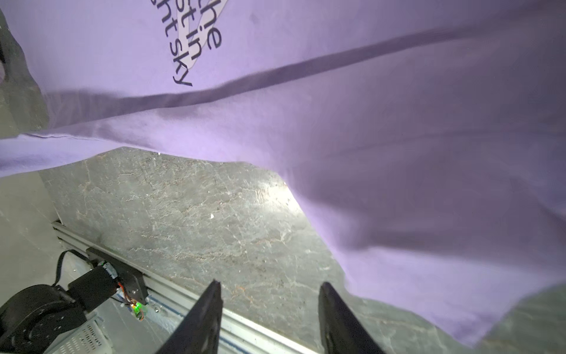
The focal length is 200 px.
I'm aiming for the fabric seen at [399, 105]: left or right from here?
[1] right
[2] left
[1] right
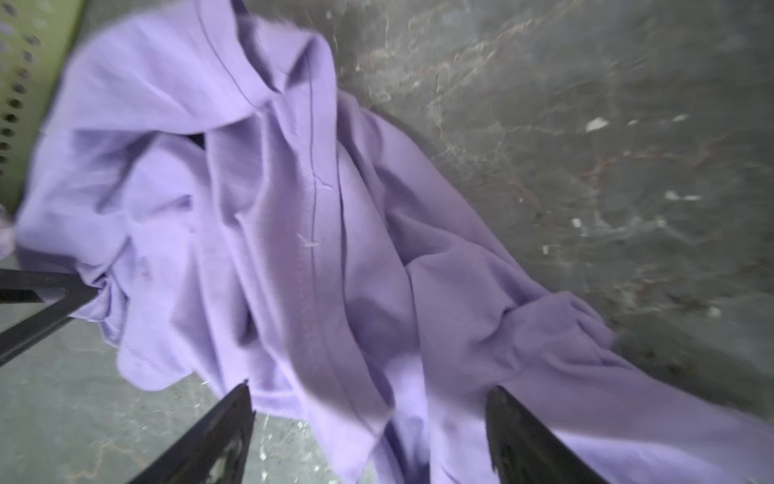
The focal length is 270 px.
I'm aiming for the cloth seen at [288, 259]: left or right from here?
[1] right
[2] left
[2] left
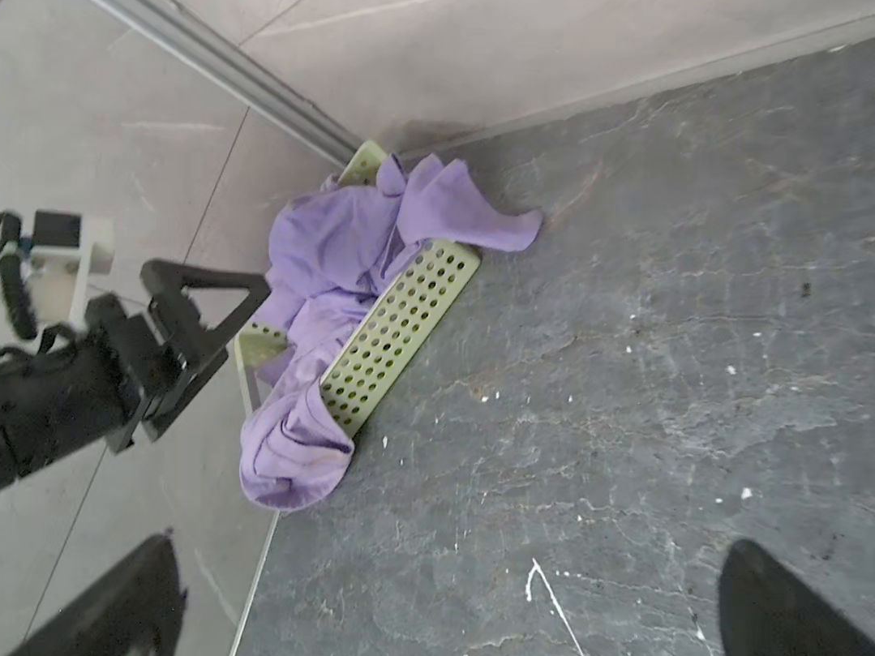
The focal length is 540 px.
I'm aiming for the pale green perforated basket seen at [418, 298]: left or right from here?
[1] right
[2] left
[2] left
